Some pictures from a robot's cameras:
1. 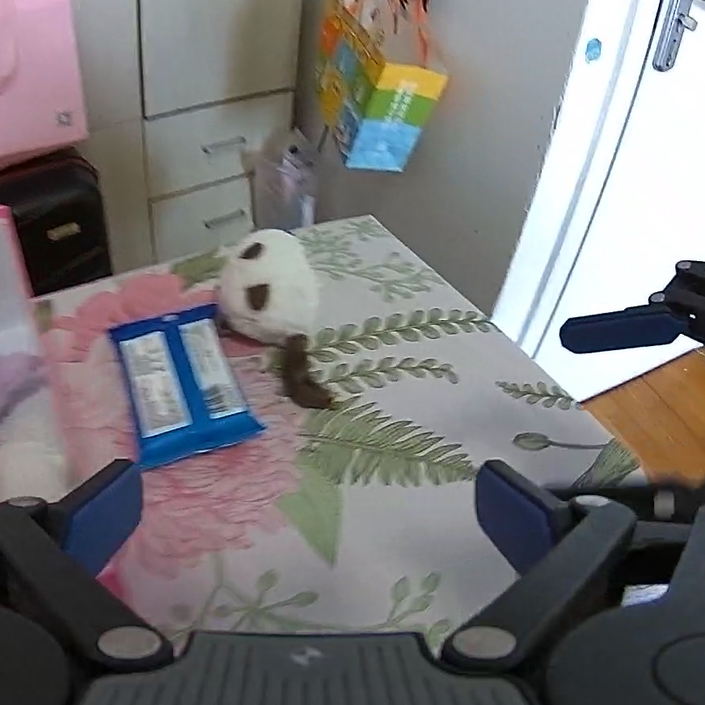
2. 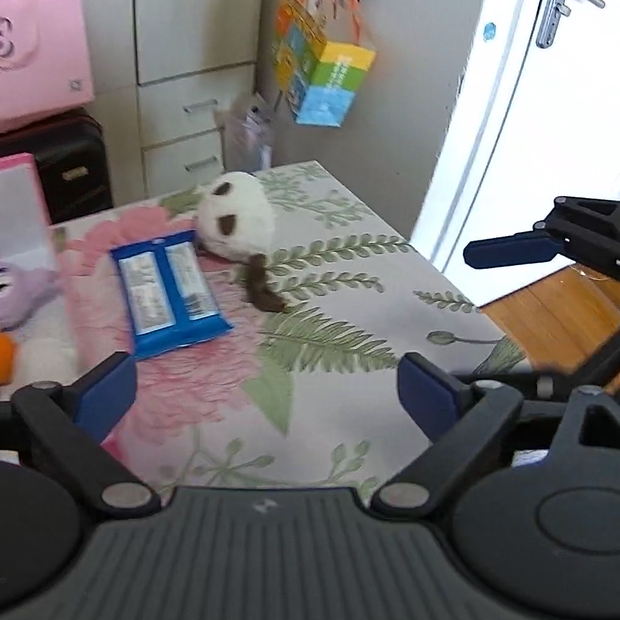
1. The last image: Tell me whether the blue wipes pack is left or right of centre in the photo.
left
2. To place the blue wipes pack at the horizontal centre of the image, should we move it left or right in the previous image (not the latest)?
right
